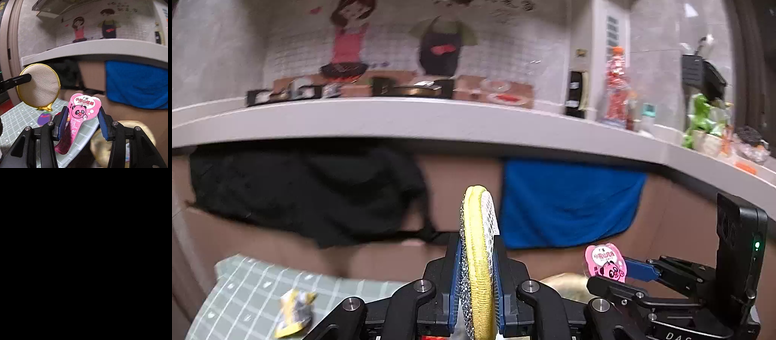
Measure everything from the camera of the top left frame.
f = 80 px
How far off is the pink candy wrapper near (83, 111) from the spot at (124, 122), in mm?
294

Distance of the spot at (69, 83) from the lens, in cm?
42

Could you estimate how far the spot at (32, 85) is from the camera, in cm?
15

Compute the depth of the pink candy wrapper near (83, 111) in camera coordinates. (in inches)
4

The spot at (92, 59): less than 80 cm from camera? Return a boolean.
True

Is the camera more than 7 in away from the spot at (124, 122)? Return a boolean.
True

